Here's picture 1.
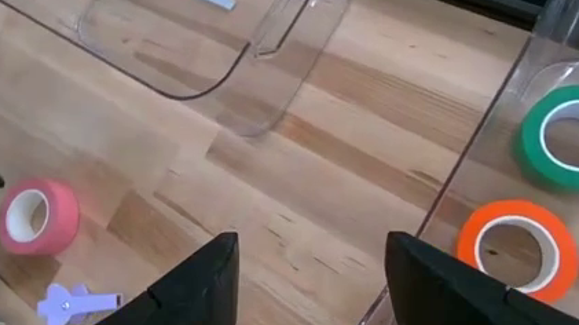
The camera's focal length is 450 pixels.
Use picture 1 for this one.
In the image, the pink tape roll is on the left.
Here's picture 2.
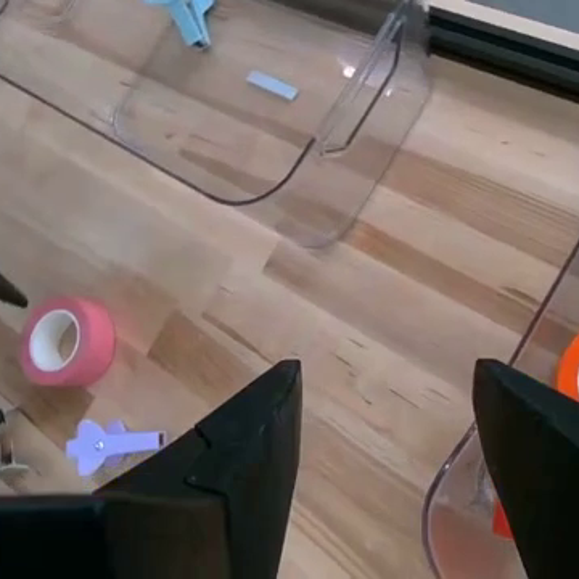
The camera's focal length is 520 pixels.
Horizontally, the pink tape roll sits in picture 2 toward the left.
